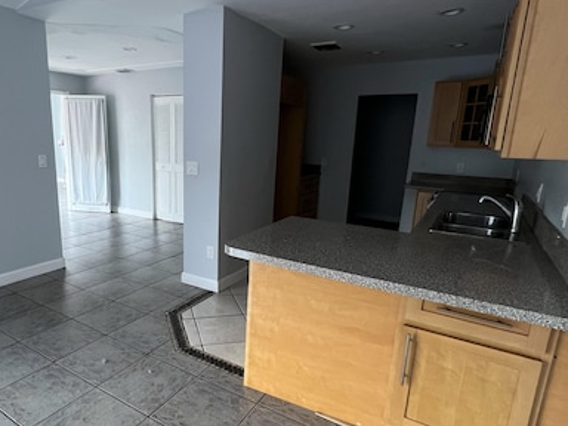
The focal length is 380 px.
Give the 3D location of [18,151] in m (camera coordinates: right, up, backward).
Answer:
(-2.44, 0.56, -3.15)

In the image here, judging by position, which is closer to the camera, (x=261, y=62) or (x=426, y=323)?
(x=426, y=323)

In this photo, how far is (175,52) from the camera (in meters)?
4.71

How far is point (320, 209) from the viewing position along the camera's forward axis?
6.04 meters

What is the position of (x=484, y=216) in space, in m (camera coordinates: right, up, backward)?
(1.40, -0.04, -3.02)

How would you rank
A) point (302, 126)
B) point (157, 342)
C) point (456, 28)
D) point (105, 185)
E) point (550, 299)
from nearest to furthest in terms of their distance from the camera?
point (550, 299) → point (157, 342) → point (456, 28) → point (302, 126) → point (105, 185)

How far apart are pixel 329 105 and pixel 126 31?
3.07m

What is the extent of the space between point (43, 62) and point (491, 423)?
411 cm

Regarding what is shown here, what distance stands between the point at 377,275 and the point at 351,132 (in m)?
4.38

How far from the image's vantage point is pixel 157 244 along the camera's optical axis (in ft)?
15.6

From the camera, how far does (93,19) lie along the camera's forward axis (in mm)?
3165

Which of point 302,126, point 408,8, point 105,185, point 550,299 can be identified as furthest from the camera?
point 105,185

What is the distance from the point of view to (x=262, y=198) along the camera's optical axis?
3915 mm

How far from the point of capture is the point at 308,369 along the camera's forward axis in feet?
6.49

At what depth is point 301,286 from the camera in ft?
6.28

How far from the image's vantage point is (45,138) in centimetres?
336

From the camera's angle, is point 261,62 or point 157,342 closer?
point 157,342

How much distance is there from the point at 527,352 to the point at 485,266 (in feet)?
1.22

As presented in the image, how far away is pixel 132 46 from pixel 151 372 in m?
3.75

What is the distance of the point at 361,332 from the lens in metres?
1.83

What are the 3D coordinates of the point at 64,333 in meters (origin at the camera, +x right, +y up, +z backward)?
(-1.57, -0.86, -2.46)

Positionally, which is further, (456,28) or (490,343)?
(456,28)

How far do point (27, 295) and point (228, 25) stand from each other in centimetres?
284
